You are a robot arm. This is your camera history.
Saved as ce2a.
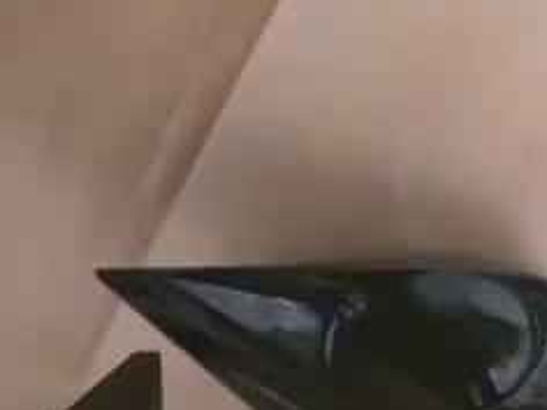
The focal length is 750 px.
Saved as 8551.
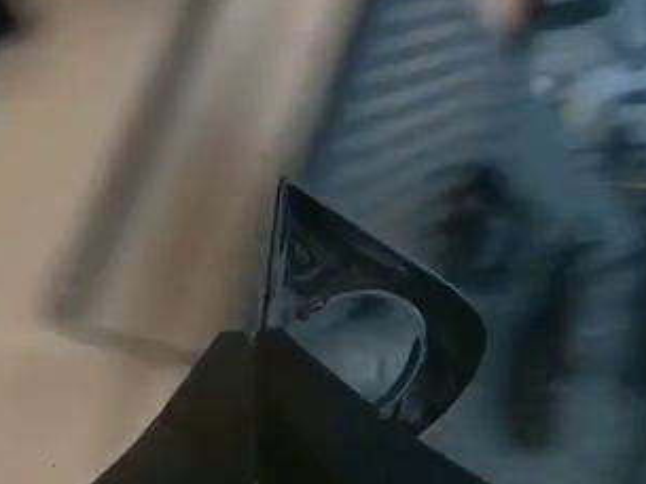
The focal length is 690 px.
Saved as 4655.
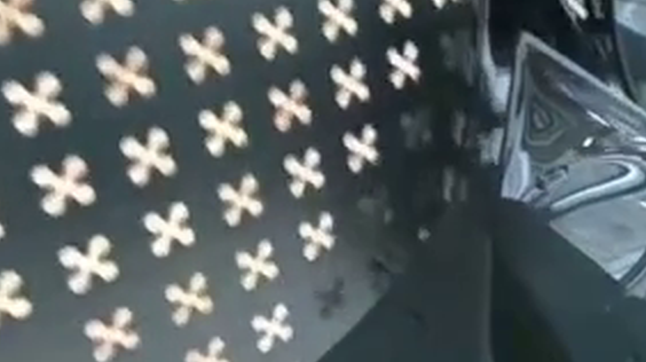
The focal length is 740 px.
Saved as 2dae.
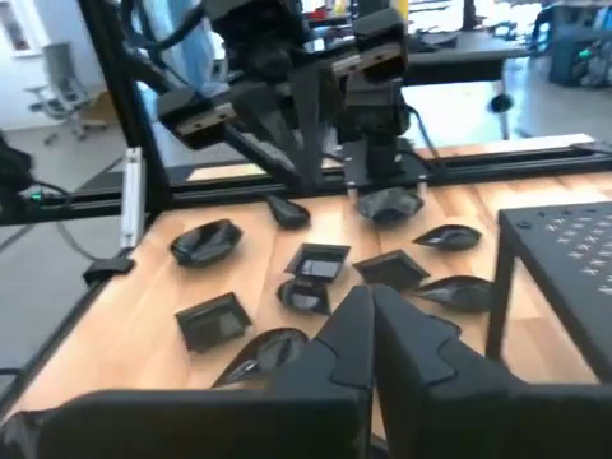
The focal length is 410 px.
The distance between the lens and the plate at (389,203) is 0.555 m.
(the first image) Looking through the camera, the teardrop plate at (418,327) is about 0.129 m away.
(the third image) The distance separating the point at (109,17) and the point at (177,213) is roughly 0.029 m.
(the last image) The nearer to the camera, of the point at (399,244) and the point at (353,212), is the point at (399,244).
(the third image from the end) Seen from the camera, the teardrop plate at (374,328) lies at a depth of 0.145 m.
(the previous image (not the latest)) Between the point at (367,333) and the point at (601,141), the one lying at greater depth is the point at (601,141).
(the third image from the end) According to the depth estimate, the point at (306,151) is 0.263 m from the camera.
